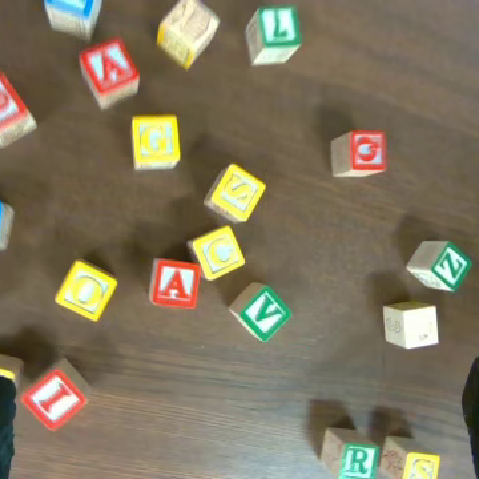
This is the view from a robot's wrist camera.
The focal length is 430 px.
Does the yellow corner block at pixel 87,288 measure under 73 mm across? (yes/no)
Yes.
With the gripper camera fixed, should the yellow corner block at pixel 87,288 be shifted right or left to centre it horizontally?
Right.
